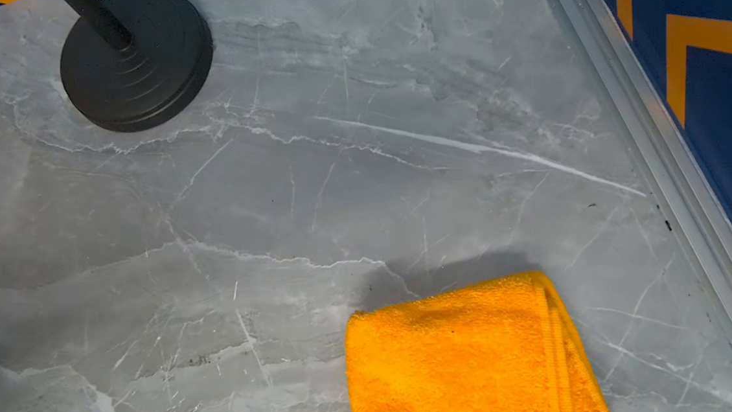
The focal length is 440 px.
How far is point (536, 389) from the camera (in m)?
0.24
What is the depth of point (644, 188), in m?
0.29
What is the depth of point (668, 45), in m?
0.33
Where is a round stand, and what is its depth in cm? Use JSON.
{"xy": [132, 86], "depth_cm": 32.1}
